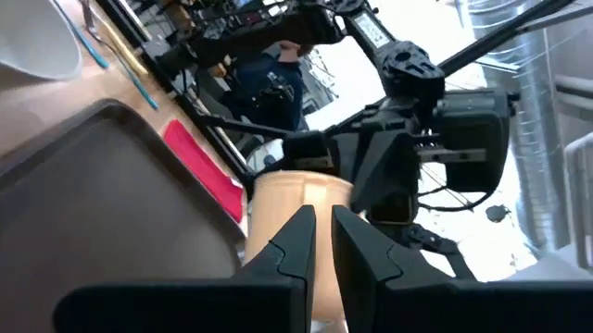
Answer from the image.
If you compare how far the big tan cup at (x=289, y=190) and the dark brown tray at (x=112, y=217) are from the gripper's fingertips, which one is farther?
the dark brown tray
Does the white bowl at (x=40, y=51) show up to the right of the hand in the frame?
no
Relative to the camera, is the big tan cup at (x=289, y=190) closer or farther than the white bowl at (x=40, y=51)?
closer
Does the big tan cup at (x=289, y=190) need to move down or up in the image so that it reaches the white bowl at (x=40, y=51)?
up
